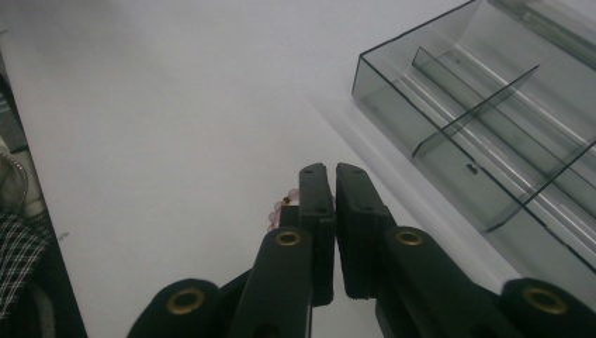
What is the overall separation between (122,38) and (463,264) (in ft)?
0.97

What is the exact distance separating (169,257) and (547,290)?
162 mm

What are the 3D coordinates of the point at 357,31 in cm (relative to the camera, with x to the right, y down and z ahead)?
(5.2, -11.9, 26.4)

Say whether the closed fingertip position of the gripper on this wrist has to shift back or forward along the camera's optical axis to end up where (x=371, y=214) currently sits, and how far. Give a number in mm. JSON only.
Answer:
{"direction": "back", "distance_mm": 47}

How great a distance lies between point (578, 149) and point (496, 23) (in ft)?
0.34

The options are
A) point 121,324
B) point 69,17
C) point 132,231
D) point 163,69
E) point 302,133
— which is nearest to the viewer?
point 121,324

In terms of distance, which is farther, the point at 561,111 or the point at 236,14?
the point at 236,14

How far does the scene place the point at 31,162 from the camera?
0.647 feet

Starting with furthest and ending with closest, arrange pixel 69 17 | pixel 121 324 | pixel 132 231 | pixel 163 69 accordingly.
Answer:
pixel 69 17 > pixel 163 69 > pixel 132 231 > pixel 121 324

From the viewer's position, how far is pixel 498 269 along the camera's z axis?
170mm

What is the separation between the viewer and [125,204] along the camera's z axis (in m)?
0.18

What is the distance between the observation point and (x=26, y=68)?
227mm

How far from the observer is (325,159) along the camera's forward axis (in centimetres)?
20.0

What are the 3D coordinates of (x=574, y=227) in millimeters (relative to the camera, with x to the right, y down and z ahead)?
(163, 35, 179)

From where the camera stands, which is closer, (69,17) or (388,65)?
(388,65)

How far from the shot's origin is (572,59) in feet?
0.65

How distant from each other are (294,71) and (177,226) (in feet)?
0.47

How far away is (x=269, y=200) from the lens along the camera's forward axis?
184 millimetres

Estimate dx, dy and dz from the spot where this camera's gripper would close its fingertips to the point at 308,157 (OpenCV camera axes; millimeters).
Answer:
(-2, -14, 88)

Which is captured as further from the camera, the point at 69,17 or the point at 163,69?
the point at 69,17

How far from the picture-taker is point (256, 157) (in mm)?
198

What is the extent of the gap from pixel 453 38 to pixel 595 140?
118mm

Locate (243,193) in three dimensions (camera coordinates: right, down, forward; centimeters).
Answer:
(-3.3, 1.5, 18.6)

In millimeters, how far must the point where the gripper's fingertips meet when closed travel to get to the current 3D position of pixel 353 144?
101

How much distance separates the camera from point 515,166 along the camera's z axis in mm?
196

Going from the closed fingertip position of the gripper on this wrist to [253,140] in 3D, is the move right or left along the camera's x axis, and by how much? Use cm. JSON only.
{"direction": "left", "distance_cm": 3.8}

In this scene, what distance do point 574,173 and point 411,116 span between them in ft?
0.38
